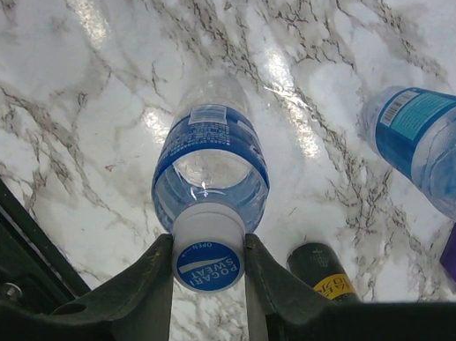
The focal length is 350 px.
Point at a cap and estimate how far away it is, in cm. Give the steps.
Location: (209, 230)
Edge pixels: (207, 292), (209, 203)
Apparent size = sqrt((209 - 207)^2 + (292 - 203)^2) = 89 px
Actual size ≈ 3.6 cm
Distance = focal length * actual size / apparent size = 350 * 3.6 / 89 = 14.2 cm
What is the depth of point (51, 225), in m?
0.374
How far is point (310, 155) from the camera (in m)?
0.336
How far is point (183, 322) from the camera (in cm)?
43.7
